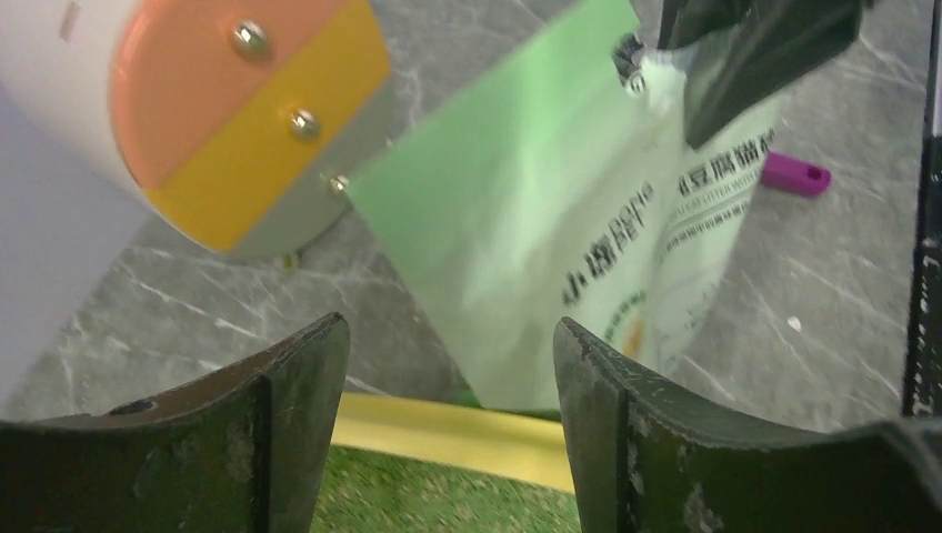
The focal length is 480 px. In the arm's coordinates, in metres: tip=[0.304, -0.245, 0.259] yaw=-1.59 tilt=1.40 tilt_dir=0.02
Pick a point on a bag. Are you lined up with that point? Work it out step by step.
Bag: at (548, 210)
Going straight down, the gripper lands at: (450, 325)
Error right in the image: about 0.032 m
Error up in the image: about 0.039 m
Image right, in the arm's axes = (cos(yaw), sin(yaw)) = (cos(-1.59), sin(-1.59)) = (-0.019, -1.000)
Image up, in the arm's axes = (-sin(yaw), cos(yaw)) = (1.000, -0.019)
Move = error right * image right + error up * image up = 0.032 * (-0.019, -1.000) + 0.039 * (1.000, -0.019) = (0.038, -0.033) m
Target = tip + move = (0.304, -0.245) + (0.038, -0.033) = (0.342, -0.278) m
Distance to move = sqrt(0.038^2 + (-0.033)^2) = 0.050 m
Lined up (within 0.02 m)? 0.050 >= 0.02, so no
